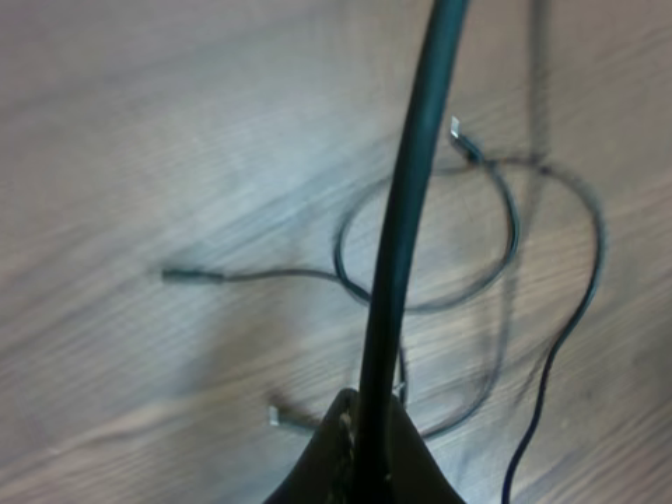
Estimate the camera's range to the point at (499, 219). (Unit: centimetres) Round it.
Answer: 34
For this image, determine the depth of the point at (444, 445). (Unit: centimetres) Round it.
Answer: 32
Give me the range from the camera to the point at (154, 429). (Unit: centimetres) Round it.
Answer: 30
